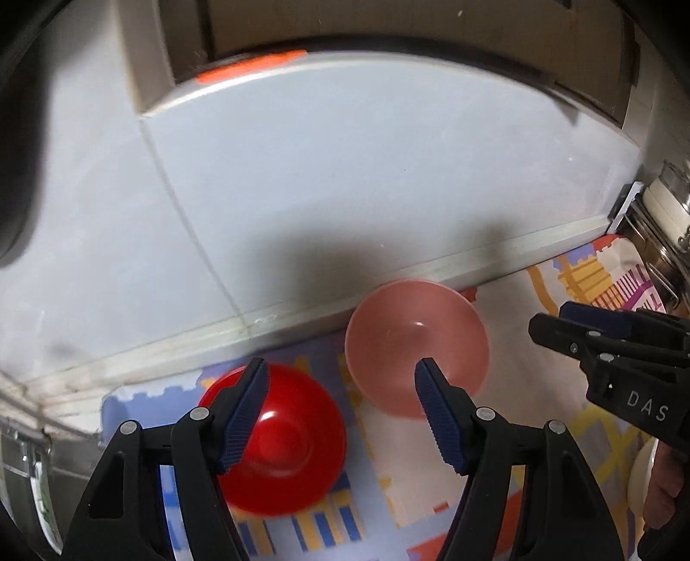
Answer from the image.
**Which is closest to the camera between the surface at x=315, y=262 and the surface at x=189, y=199?
[A] the surface at x=189, y=199
[B] the surface at x=315, y=262**
A

**Report the depth value at the surface at x=522, y=196.
[A] 30.4 centimeters
[B] 43.2 centimeters
[C] 21.4 centimeters**
C

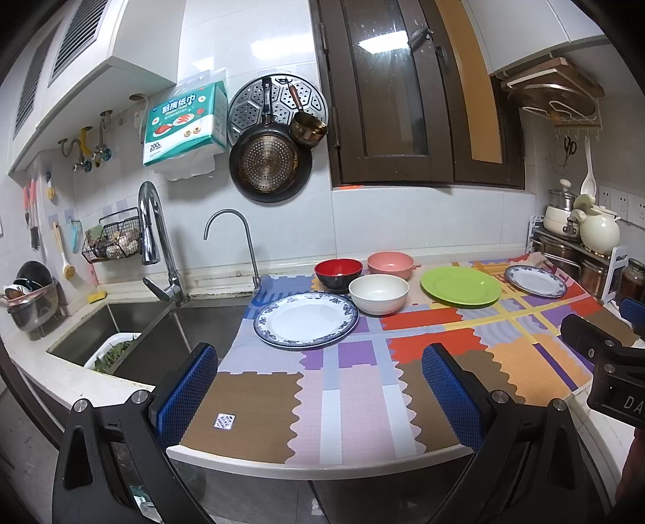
**Which is closest to the camera between the surface at x=231, y=292 and the surface at x=255, y=452?
[A] the surface at x=255, y=452
[B] the surface at x=231, y=292**
A

**Report the depth value at the surface at x=392, y=148.
[A] 115.0 centimeters
[B] 210.1 centimeters
[C] 63.0 centimeters**
C

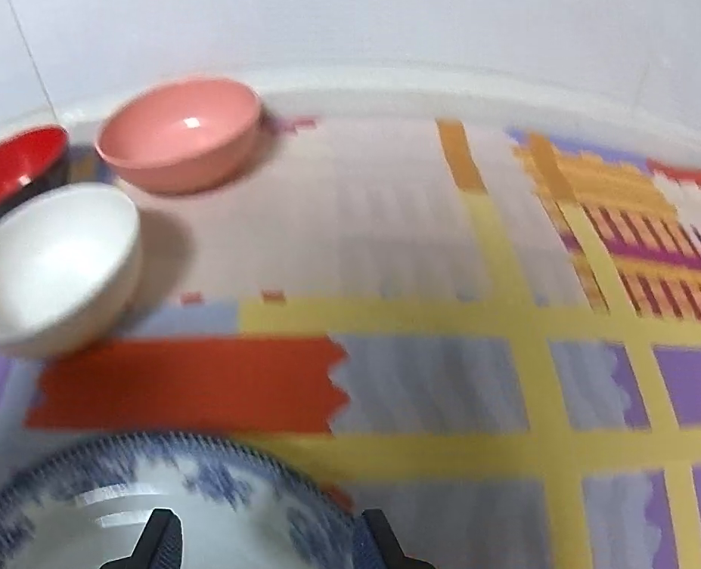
**Which is closest to the camera between the surface at x=578, y=232 and the surface at x=140, y=267?
[A] the surface at x=578, y=232
[B] the surface at x=140, y=267**
B

**Report the depth value at the surface at x=134, y=66.
[A] 49.3 centimeters
[B] 35.0 centimeters**
B

